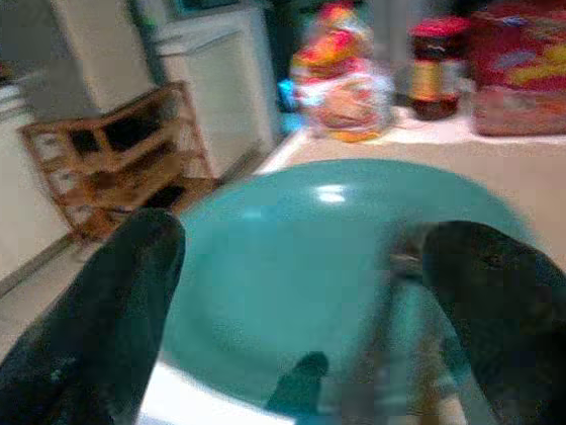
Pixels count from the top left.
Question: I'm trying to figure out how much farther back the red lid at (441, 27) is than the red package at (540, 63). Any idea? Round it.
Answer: about 7 centimetres

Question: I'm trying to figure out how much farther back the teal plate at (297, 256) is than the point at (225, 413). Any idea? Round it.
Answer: about 9 centimetres

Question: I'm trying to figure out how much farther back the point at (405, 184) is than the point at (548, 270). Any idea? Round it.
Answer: about 23 centimetres

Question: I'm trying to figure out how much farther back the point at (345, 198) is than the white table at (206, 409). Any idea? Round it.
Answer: about 12 centimetres

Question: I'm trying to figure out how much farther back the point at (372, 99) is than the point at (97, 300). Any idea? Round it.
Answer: about 38 centimetres

